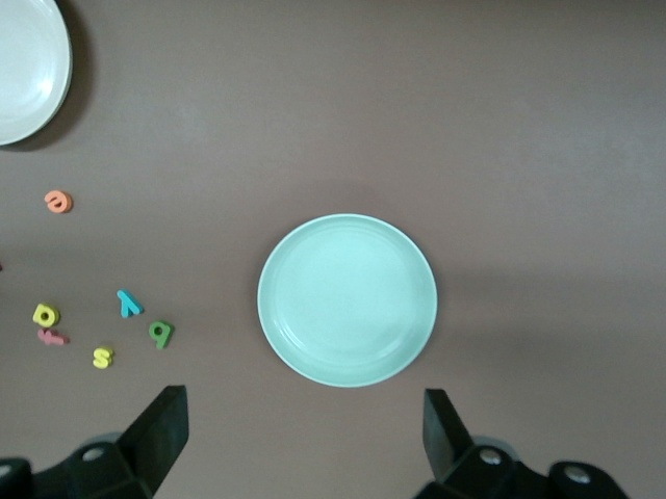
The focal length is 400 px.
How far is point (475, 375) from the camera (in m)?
0.48
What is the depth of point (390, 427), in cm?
49.5
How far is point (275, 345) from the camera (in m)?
0.46
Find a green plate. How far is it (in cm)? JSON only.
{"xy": [349, 299], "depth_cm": 46.7}
